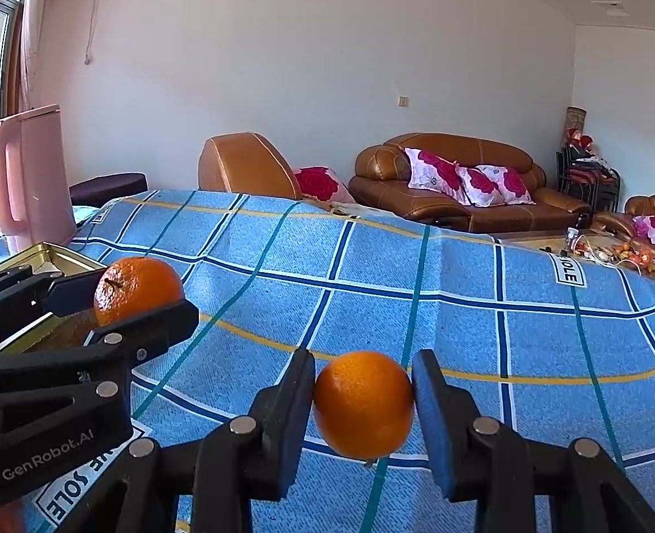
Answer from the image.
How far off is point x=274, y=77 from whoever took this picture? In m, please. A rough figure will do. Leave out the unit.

2.3

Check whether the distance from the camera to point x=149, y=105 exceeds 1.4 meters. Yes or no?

Yes

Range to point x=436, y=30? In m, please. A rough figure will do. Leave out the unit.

2.4

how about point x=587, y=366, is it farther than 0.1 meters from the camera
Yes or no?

Yes

